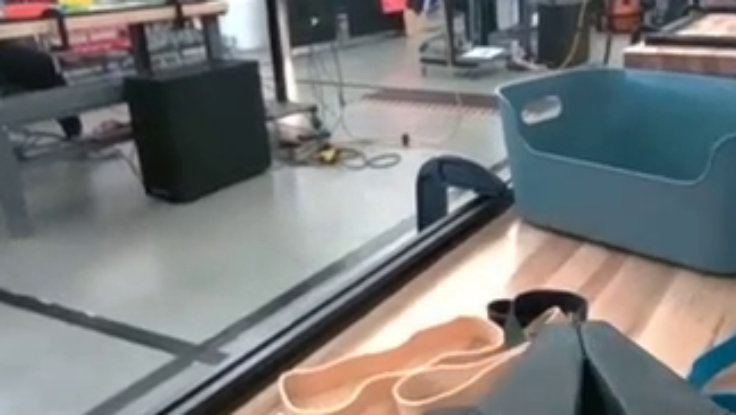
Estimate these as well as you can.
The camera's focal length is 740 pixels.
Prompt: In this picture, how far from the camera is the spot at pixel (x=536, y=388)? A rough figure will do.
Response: 0.08 m

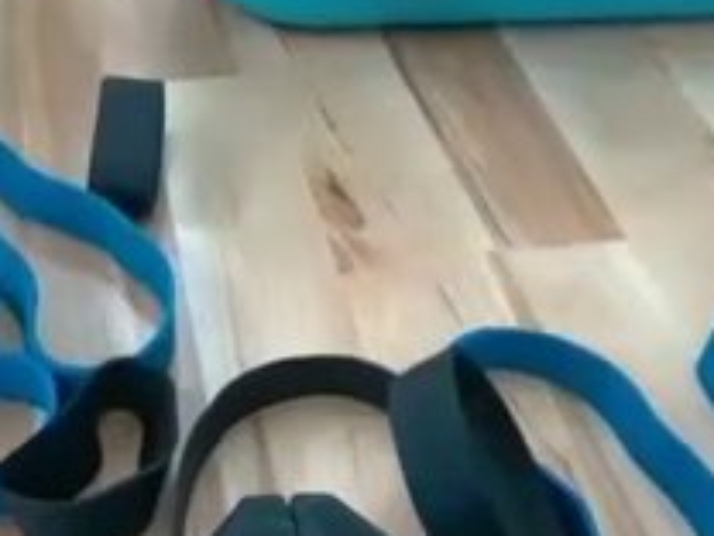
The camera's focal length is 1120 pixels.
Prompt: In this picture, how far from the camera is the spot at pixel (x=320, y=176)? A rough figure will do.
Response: 0.35 m

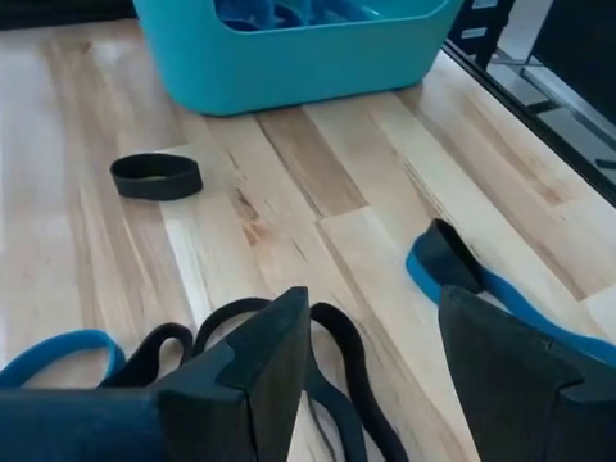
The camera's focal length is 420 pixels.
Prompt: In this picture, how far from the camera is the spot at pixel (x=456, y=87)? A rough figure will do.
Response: 0.39 m

